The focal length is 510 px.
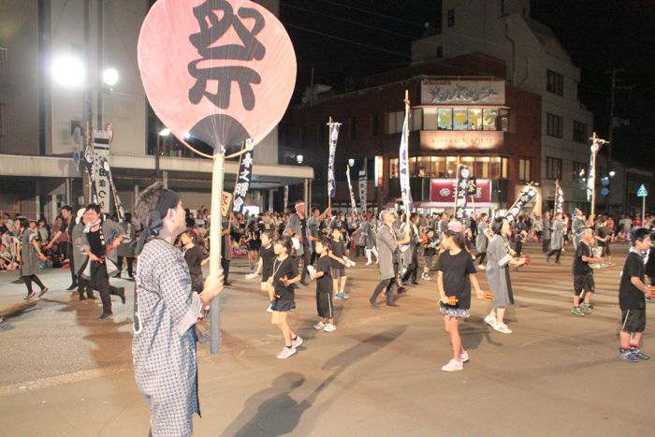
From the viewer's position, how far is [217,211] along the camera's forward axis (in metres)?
3.58

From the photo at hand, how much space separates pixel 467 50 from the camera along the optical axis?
141 feet

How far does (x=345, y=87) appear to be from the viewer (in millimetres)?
45656

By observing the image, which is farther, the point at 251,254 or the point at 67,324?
the point at 251,254

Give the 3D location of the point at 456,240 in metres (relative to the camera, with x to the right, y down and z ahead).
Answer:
(1.65, 0.28, 6.54)

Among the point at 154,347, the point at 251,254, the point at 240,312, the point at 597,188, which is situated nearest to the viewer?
the point at 154,347

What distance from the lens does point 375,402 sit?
17.0ft

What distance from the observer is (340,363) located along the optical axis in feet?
21.5

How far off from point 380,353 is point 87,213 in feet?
19.4

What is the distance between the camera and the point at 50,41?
24344mm

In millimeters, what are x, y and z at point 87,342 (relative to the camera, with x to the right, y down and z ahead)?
(-3527, 1815, 7484)

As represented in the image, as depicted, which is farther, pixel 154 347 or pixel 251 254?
pixel 251 254

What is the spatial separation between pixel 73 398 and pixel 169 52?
366 cm

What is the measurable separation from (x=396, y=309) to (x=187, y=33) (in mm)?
7329

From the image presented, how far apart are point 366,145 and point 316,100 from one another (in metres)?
8.72

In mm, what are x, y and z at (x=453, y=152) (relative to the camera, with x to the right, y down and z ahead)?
(9173, -4842, 37125)

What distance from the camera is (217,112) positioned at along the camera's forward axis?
4098mm

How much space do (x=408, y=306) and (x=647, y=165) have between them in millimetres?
52429

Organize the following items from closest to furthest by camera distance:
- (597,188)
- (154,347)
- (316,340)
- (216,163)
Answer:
(154,347) → (216,163) → (316,340) → (597,188)

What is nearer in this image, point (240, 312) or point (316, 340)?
point (316, 340)

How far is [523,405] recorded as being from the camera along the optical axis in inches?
201

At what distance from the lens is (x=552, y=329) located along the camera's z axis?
27.9 feet

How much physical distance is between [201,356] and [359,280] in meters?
8.00
